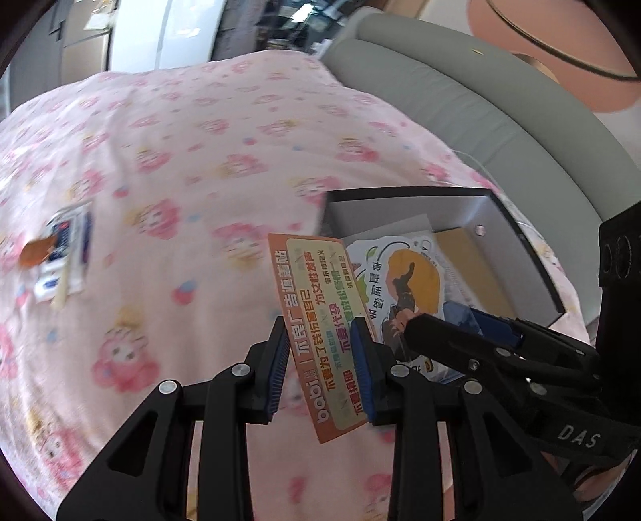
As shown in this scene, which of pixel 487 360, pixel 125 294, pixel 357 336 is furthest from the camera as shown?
pixel 125 294

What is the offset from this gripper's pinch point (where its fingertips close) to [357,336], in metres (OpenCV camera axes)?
(0.017, -0.002, -0.028)

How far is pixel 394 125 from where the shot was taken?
0.612 metres

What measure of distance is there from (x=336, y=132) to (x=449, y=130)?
0.322 metres

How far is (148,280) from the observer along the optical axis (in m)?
0.250

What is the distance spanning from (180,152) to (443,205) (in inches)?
19.56

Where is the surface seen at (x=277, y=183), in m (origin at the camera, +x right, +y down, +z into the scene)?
(-0.074, -0.136, 0.414)

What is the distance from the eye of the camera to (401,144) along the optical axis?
0.562m

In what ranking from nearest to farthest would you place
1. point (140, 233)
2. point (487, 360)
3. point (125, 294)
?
point (487, 360), point (125, 294), point (140, 233)

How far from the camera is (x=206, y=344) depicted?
0.767 ft

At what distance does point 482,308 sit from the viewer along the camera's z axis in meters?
0.260

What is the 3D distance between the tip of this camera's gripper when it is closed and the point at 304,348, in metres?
0.023

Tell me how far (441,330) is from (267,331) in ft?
0.680

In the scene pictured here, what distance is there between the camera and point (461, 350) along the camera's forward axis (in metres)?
0.084

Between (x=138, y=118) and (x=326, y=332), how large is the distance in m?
0.727

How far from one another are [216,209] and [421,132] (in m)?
0.567

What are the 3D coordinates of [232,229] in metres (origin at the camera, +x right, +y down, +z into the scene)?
(-0.125, -0.045, 0.341)

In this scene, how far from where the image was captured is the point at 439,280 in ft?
0.474

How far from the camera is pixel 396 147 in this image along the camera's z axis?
54.4cm

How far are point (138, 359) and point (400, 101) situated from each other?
89.2 cm

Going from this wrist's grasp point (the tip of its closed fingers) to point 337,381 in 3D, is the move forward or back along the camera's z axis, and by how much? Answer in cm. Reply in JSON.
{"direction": "back", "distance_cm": 1.9}

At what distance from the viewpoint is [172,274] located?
26.8 centimetres

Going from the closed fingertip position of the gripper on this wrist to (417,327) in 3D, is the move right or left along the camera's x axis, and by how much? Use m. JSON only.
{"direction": "right", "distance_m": 0.045}

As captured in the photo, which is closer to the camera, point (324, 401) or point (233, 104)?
point (324, 401)

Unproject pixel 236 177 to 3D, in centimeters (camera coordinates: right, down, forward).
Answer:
(-14.8, -15.0, 40.9)

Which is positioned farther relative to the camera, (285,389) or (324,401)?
(285,389)
